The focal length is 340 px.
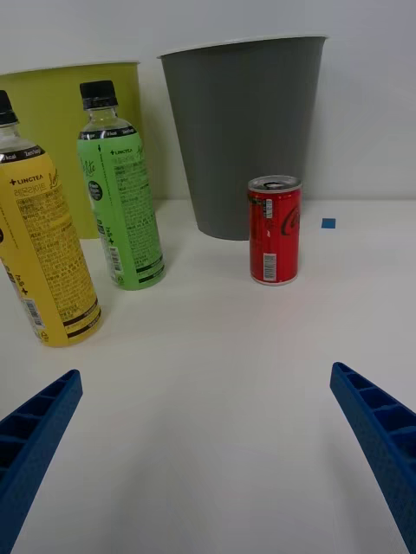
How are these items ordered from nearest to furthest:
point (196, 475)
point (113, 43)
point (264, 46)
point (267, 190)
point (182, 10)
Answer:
point (196, 475) < point (267, 190) < point (264, 46) < point (182, 10) < point (113, 43)

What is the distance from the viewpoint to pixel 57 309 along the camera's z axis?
0.29 metres

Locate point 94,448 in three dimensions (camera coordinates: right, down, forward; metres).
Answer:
(-0.073, 0.112, 0.220)

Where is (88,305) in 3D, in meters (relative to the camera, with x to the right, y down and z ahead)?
(-0.108, 0.025, 0.310)

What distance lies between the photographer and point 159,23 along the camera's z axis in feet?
1.68

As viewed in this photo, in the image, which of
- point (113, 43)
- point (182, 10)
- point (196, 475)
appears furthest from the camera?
point (113, 43)

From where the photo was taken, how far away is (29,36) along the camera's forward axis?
0.57 metres

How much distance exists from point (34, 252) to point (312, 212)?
1.379 feet

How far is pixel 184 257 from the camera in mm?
445

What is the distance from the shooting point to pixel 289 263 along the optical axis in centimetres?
35.4

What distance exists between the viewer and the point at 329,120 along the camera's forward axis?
1.717ft

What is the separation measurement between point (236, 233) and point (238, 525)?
13.77 inches

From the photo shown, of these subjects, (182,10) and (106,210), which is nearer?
(106,210)

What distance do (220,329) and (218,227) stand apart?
0.657ft

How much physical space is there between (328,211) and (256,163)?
18.7cm

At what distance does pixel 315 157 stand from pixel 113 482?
53.4 cm

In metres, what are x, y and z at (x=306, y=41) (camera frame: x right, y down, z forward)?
(0.105, -0.250, 0.354)

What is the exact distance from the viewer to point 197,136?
16.22 inches

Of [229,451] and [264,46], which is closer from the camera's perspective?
[229,451]

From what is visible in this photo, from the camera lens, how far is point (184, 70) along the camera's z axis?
0.37 m

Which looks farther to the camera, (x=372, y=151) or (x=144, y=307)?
(x=372, y=151)

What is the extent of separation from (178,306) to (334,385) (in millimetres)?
221

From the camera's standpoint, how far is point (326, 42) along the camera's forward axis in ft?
1.55
